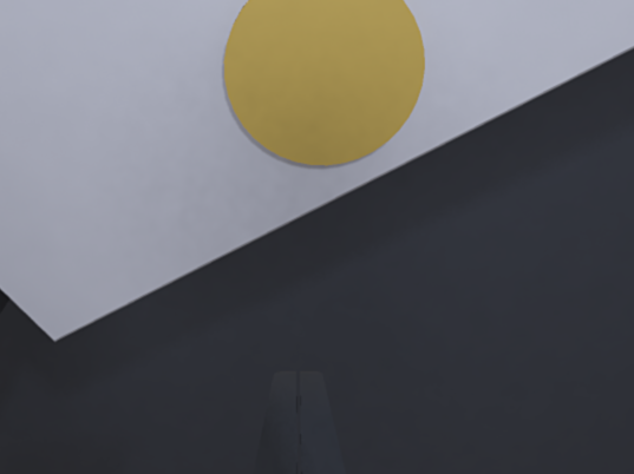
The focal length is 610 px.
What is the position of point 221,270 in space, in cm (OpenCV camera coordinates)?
(-17.5, 6.1, 110.6)

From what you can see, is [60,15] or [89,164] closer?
[60,15]

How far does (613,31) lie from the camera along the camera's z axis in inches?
10.60

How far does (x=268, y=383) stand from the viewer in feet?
4.117

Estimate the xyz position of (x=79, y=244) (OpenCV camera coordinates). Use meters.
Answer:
(-0.124, 0.004, 0.314)

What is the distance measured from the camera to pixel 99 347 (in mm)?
1189

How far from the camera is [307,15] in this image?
0.257 meters

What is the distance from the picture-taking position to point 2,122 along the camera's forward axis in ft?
0.915

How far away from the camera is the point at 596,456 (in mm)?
1407

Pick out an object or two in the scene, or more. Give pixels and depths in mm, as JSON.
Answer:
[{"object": "coaster", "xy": [324, 64], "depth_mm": 267}]

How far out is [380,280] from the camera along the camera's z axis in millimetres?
1129

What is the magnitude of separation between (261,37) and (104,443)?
128.2 cm

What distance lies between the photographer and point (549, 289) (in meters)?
1.155

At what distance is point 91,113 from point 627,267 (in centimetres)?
109.6

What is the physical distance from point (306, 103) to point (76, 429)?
49.19 inches

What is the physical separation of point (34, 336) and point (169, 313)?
0.897ft
